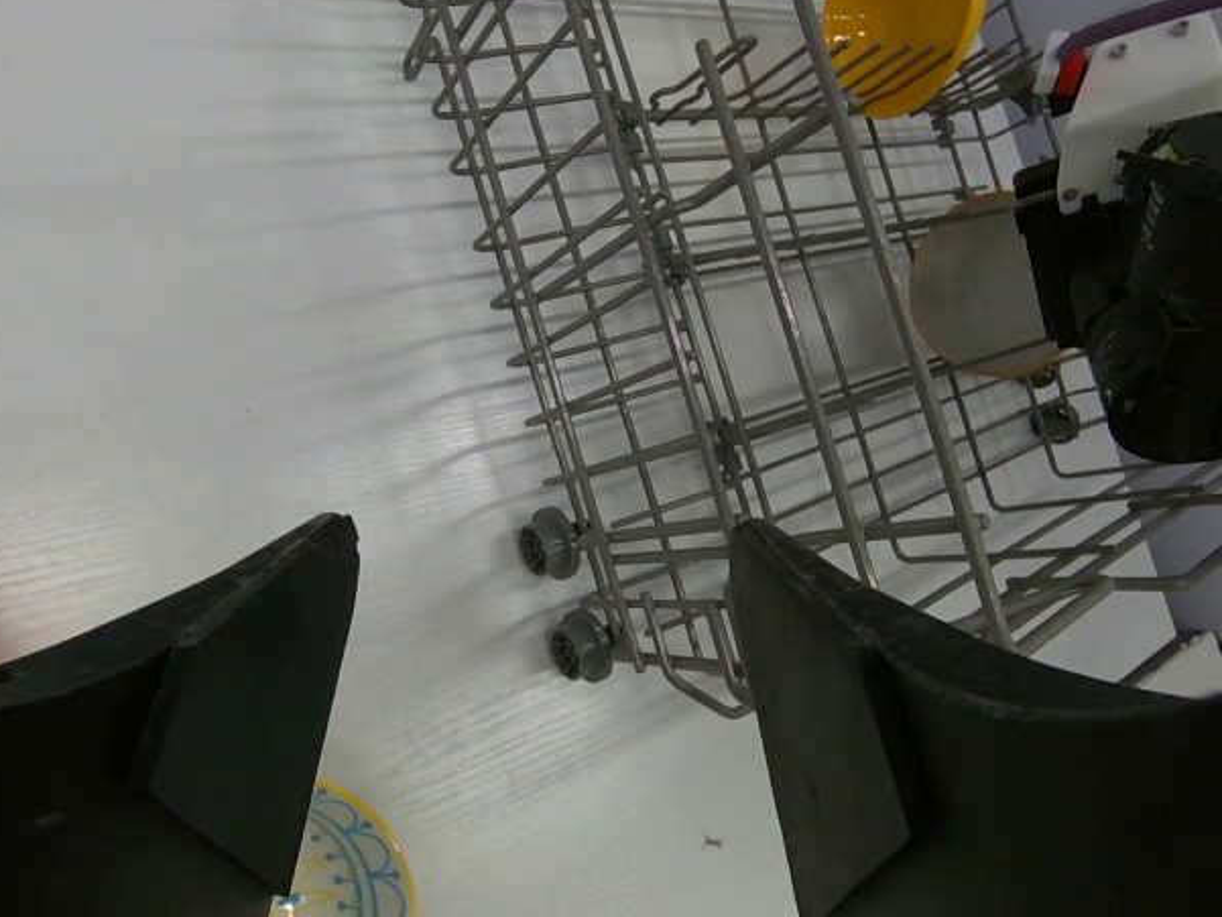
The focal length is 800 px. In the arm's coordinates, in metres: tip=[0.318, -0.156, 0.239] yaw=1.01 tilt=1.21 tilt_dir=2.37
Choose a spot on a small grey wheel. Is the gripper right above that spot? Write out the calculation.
Small grey wheel: at (582, 641)
Where the gripper would land: (309, 601)
Gap right in the image ≈ 0.119 m
Gap up in the image ≈ -0.017 m
Image right, in the arm's axes = (cos(yaw), sin(yaw)) = (cos(1.01), sin(1.01)) = (0.532, 0.847)
Image up, in the arm's axes = (-sin(yaw), cos(yaw)) = (-0.847, 0.532)
Move = gap right × image right + gap up × image up = 0.119 × (0.532, 0.847) + (-0.017) × (-0.847, 0.532) = (0.078, 0.092) m
Target = tip + move = (0.318, -0.156) + (0.078, 0.092) = (0.396, -0.064) m
Distance to move = √(0.078² + 0.092²) = 0.121 m
Lined up (within 0.02 m)? 0.121 ≥ 0.02, so no
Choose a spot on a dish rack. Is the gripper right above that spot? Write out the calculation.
Dish rack: at (704, 226)
Where the gripper would land: (309, 601)
Gap right in the image ≈ 0.214 m
Gap up in the image ≈ 0.230 m
Image right, in the arm's axes = (cos(yaw), sin(yaw)) = (cos(1.01), sin(1.01)) = (0.532, 0.847)
Image up, in the arm's axes = (-sin(yaw), cos(yaw)) = (-0.847, 0.532)
Move = gap right × image right + gap up × image up = 0.214 × (0.532, 0.847) + 0.230 × (-0.847, 0.532) = (-0.081, 0.304) m
Target = tip + move = (0.318, -0.156) + (-0.081, 0.304) = (0.237, 0.148) m
Distance to move = √((-0.081)² + 0.304²) = 0.315 m
Lined up (within 0.02 m)? 0.315 ≥ 0.02, so no
